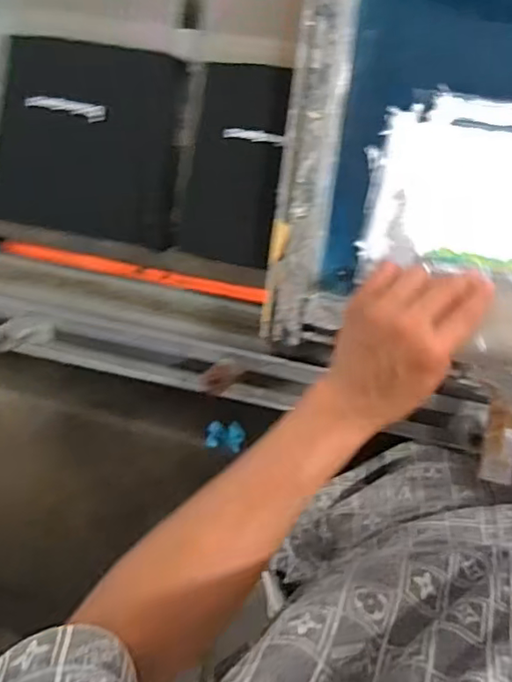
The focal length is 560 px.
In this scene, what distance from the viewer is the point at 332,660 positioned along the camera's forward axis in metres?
0.304

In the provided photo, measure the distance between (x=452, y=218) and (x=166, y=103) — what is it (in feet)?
1.014

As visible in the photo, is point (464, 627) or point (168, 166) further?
point (168, 166)

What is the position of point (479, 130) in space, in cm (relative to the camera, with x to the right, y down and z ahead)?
(18.8, -17.9, 42.3)

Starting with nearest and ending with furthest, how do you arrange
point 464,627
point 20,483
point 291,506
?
1. point 464,627
2. point 291,506
3. point 20,483

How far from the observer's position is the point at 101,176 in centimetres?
59.9

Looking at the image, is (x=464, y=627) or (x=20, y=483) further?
(x=20, y=483)

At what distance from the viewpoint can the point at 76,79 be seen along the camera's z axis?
58.1 centimetres

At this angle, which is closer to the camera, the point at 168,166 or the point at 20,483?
the point at 168,166

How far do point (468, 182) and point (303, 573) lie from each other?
338 mm

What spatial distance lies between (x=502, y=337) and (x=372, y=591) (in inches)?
6.68

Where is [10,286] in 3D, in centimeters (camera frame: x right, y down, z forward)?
(-23.9, -7.3, 66.0)

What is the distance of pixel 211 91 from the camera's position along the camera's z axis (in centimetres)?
54.1

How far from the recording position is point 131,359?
0.617m

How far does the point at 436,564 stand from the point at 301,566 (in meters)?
0.147

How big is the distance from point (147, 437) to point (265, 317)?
3.330 feet

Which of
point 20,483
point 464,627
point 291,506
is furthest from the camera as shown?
point 20,483

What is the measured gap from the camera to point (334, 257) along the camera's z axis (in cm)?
51.6

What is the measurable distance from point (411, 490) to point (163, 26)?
50.2 cm

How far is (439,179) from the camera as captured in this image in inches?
17.64

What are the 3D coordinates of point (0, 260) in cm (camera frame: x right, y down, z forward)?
(-25.3, -9.9, 66.3)

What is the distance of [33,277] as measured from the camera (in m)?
0.654

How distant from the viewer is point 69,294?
2.106 feet
